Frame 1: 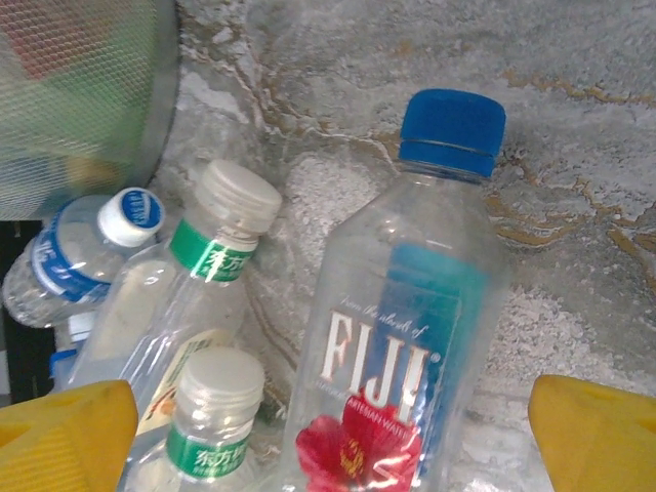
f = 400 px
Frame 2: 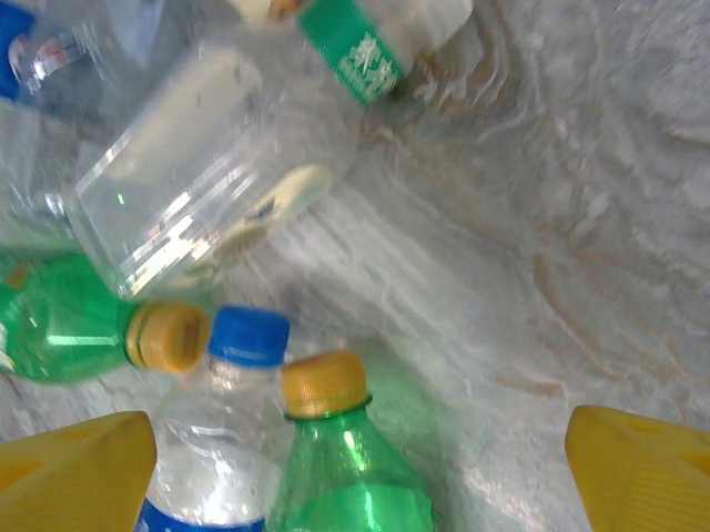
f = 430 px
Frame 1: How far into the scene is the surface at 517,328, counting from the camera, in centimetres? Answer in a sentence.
The camera sees the surface at 517,328 at a depth of 14.2 centimeters.
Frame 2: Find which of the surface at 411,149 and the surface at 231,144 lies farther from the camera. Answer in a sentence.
Between the surface at 411,149 and the surface at 231,144, the more distant from the lens is the surface at 411,149.
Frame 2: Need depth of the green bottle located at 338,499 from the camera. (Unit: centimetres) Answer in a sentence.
The green bottle located at 338,499 is at a depth of 14.3 centimeters.
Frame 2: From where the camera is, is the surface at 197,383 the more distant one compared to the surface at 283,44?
yes
